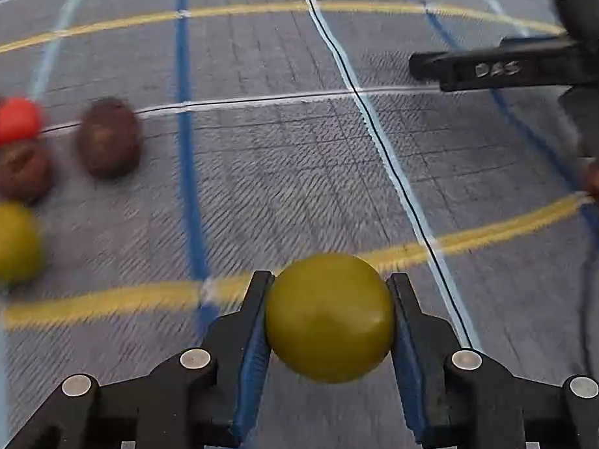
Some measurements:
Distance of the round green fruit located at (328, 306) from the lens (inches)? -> 3.7 in
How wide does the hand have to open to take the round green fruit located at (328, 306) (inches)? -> 1.3 in
